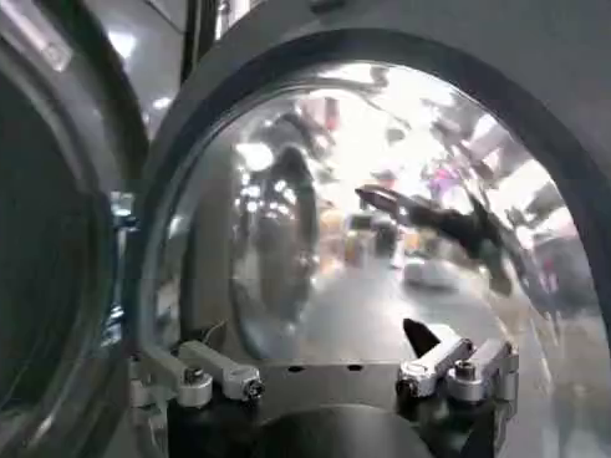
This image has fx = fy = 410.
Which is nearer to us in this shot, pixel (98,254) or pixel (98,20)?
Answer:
Pixel (98,20)
